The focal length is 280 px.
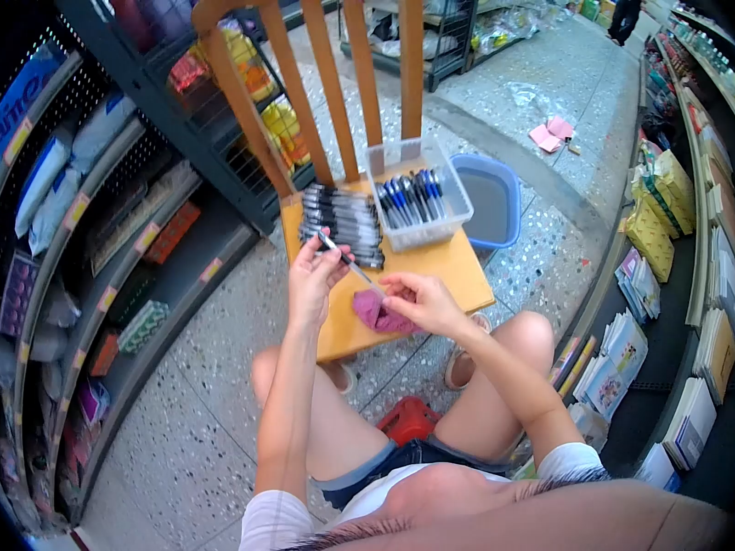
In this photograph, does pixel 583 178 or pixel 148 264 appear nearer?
pixel 148 264

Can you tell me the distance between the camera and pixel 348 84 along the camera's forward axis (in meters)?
0.391

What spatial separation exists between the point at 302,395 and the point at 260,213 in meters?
0.716

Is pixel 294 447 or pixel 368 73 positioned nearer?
pixel 294 447

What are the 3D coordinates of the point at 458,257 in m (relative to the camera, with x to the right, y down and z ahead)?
(0.184, -0.037, 0.553)

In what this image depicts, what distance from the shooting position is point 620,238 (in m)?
0.743

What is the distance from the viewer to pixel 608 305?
0.688 meters

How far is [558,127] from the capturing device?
1051 mm

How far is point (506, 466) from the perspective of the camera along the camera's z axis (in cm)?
43.8

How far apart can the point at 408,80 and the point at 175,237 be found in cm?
90.5

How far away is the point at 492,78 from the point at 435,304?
5.154ft

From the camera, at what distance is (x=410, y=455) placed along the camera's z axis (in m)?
0.466

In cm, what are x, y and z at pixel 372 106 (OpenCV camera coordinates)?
(0.7, -30.4, 44.2)

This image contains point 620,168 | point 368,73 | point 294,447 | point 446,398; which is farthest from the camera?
point 620,168

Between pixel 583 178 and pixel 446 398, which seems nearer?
pixel 446 398

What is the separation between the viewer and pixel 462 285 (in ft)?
1.775

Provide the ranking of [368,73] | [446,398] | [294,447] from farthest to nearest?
[446,398] → [368,73] → [294,447]

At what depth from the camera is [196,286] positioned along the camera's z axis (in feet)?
2.759

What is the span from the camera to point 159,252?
818 millimetres

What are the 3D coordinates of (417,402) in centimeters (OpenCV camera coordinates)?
(14.8, 38.2, 77.8)

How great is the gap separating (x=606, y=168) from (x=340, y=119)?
1.404 metres

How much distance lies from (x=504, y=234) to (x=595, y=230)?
0.518m

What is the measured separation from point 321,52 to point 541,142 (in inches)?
45.45
